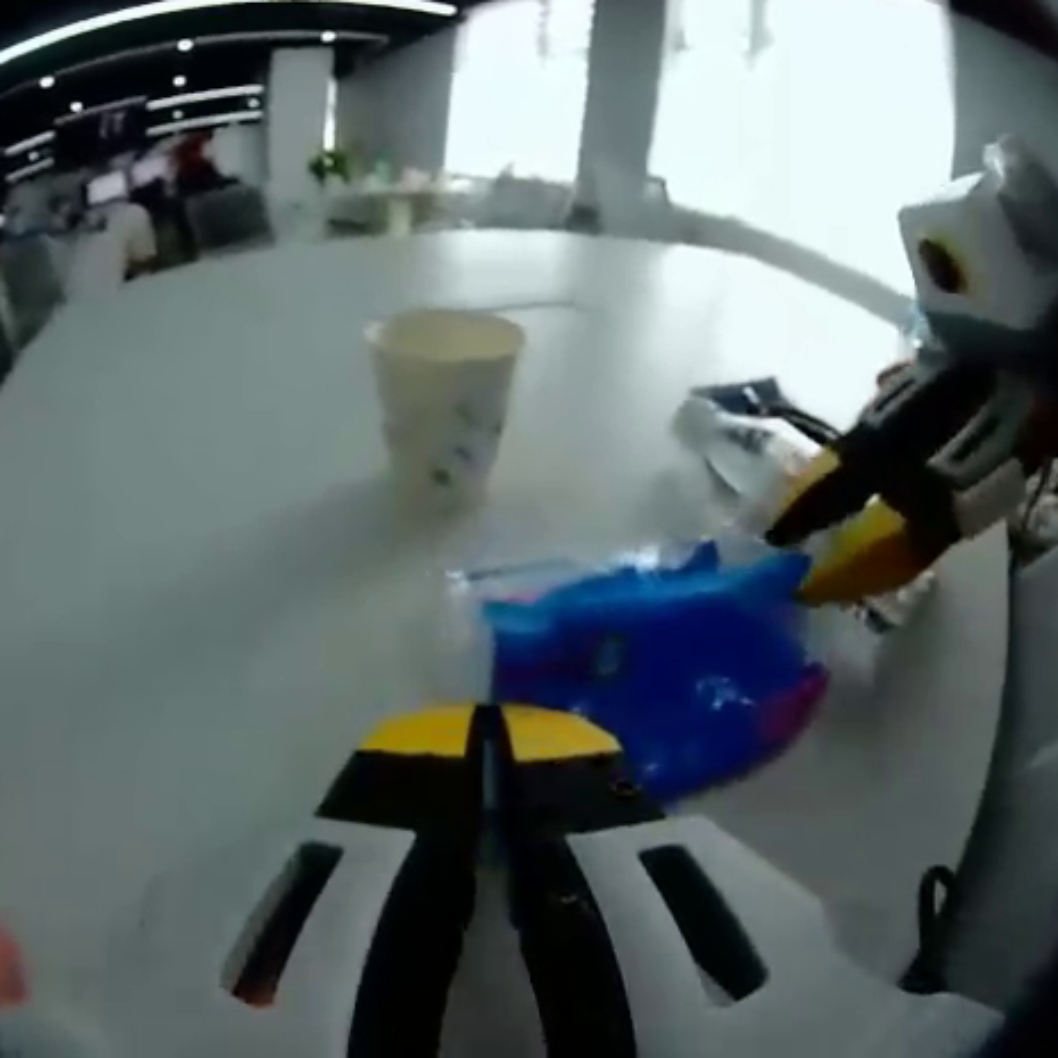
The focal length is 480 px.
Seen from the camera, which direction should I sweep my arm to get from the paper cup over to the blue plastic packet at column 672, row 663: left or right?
right
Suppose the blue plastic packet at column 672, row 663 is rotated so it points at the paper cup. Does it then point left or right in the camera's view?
left
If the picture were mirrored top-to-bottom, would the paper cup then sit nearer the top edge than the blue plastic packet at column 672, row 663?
no
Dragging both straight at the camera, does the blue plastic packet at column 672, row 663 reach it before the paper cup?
yes
